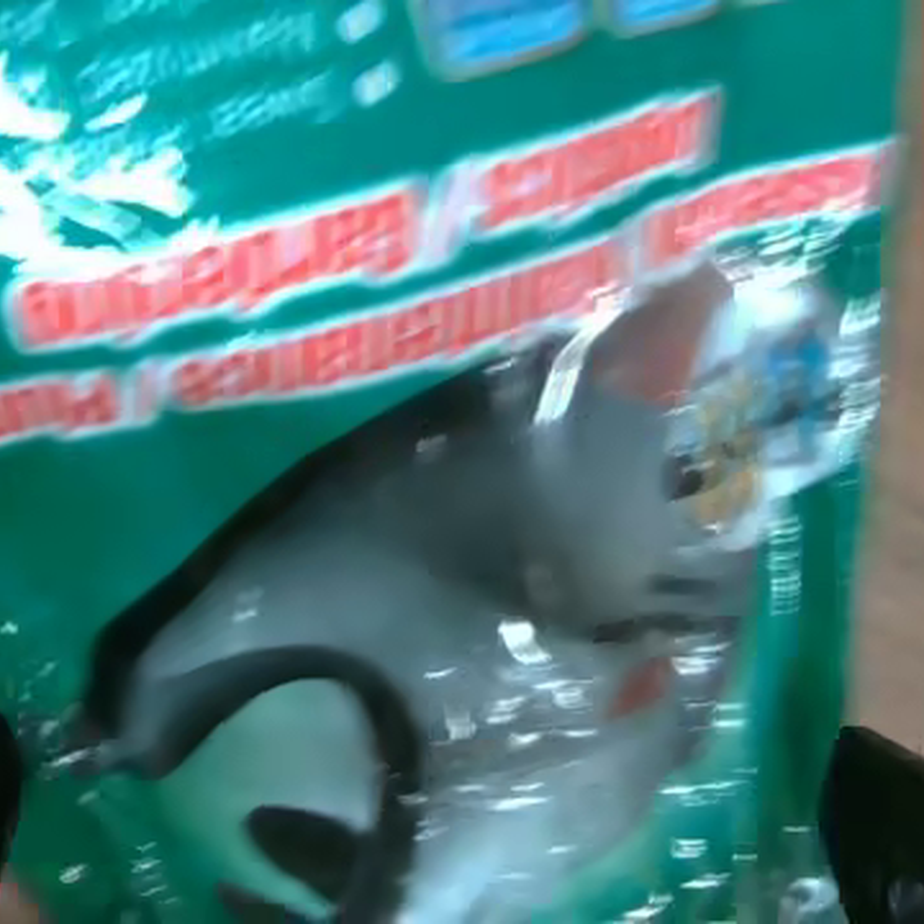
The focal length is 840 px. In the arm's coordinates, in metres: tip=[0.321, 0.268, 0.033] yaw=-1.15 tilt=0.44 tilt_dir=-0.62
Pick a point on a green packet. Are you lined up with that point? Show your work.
Green packet: pixel (242, 360)
Spot straight below the gripper: (328, 634)
Error right in the image ~ -0.012 m
Error up in the image ~ 0.042 m
Image right, in the arm's axes = (cos(yaw), sin(yaw)) = (cos(-1.15), sin(-1.15)) = (0.408, -0.913)
Image up, in the arm's axes = (-sin(yaw), cos(yaw)) = (0.913, 0.408)
Move = error right * image right + error up * image up = -0.012 * (0.408, -0.913) + 0.042 * (0.913, 0.408) = (0.033, 0.028) m
Goal = tip + move = (0.321, 0.268) + (0.033, 0.028) = (0.354, 0.296) m
Length of the move = sqrt(0.033**2 + 0.028**2) = 0.043 m
Lined up (within 0.02 m)? 0.043 >= 0.02, so no
